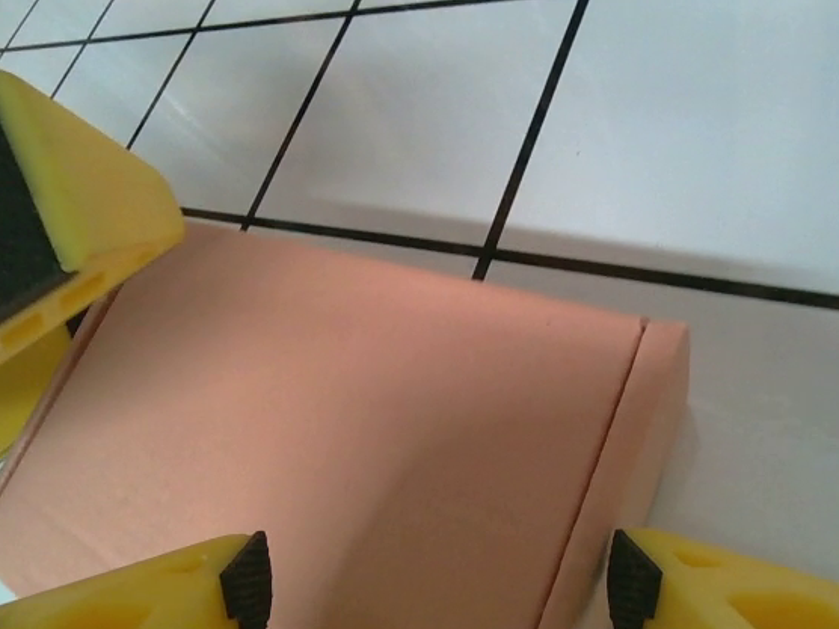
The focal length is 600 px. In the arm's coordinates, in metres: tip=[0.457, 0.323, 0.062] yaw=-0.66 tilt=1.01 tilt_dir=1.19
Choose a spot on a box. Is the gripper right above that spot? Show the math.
Box: pixel (367, 429)
Where the gripper would land: (458, 570)
Gap right in the picture ≈ -0.017 m
Gap up in the picture ≈ 0.027 m
Picture right, in the arm's axes = (cos(yaw), sin(yaw)) = (cos(-0.66), sin(-0.66)) = (0.790, -0.613)
Picture up, in the arm's axes = (-sin(yaw), cos(yaw)) = (0.613, 0.790)
Move = gap right * picture right + gap up * picture up = -0.017 * (0.790, -0.613) + 0.027 * (0.613, 0.790) = (0.003, 0.032) m
Goal = tip + move = (0.457, 0.323) + (0.003, 0.032) = (0.460, 0.355) m
Length of the move = sqrt(0.003^2 + 0.032^2) = 0.032 m
Lined up (within 0.02 m)? 0.032 >= 0.02, so no
